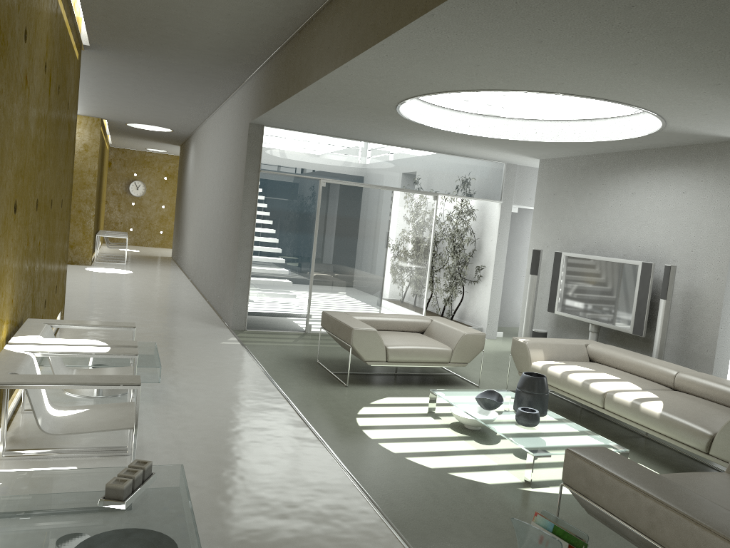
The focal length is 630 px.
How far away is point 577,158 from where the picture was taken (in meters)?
8.05

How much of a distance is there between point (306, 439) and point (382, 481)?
2.64 feet

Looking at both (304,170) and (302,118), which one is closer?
(302,118)

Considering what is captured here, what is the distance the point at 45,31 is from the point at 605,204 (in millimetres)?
6026

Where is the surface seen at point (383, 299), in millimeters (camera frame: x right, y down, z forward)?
(270, 362, 9044)

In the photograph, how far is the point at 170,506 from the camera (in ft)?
8.69

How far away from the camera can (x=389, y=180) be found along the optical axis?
891cm

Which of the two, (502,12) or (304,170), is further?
(304,170)

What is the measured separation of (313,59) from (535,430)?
3516 millimetres

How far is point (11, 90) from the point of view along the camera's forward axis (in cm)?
339

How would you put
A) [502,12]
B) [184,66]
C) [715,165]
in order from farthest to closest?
1. [184,66]
2. [715,165]
3. [502,12]

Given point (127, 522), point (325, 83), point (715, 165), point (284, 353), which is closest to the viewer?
point (127, 522)

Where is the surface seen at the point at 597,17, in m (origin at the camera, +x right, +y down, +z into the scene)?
(1.16, -1.28, 3.16)

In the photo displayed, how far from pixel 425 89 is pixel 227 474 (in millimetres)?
3315

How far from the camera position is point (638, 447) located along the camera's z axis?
509cm

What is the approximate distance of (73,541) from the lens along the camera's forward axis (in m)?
2.31

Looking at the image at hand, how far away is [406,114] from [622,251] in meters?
2.95

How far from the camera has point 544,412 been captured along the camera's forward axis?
16.3 feet

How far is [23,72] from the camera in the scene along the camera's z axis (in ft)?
12.2

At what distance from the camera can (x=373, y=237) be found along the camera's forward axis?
29.1 ft

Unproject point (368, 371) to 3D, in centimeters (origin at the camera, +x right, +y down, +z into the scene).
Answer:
(4, 104, 678)

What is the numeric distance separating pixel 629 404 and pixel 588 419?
0.91m

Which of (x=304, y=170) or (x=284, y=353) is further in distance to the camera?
(x=304, y=170)
